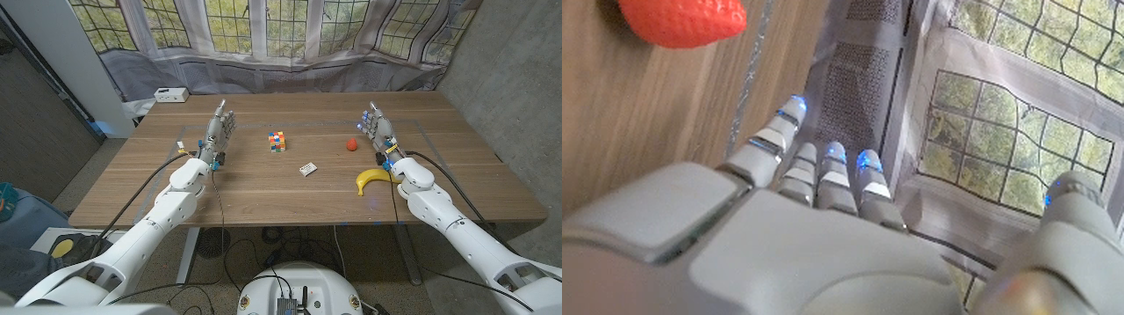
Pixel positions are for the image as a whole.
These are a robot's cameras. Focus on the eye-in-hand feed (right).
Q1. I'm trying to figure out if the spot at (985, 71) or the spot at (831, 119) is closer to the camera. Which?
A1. spot at (985, 71)

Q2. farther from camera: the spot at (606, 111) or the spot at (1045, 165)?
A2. spot at (1045, 165)

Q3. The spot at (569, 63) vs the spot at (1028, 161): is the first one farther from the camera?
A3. No.

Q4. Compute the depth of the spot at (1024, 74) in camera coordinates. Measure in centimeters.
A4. 49.3

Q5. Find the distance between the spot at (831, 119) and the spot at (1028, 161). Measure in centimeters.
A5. 32.6

